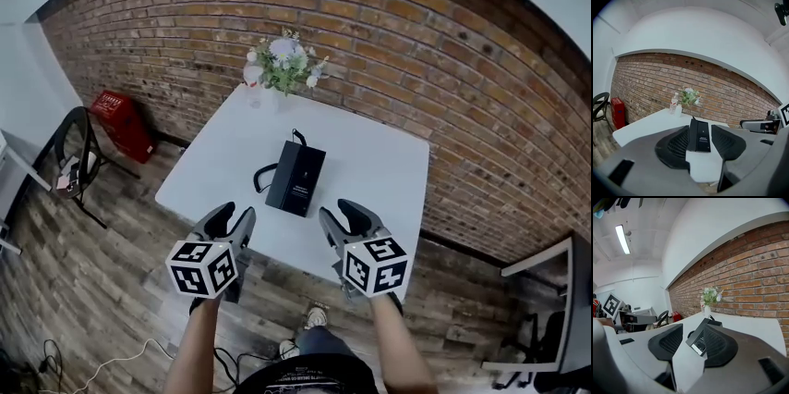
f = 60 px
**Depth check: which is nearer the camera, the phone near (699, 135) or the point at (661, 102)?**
The phone near (699, 135).

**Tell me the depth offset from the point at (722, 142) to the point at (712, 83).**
23.3 inches.

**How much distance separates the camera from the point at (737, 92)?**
24.3 inches.

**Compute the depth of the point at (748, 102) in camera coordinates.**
23.6 inches.

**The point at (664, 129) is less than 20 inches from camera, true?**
Yep.

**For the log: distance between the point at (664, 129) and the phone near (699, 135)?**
9.1 inches.

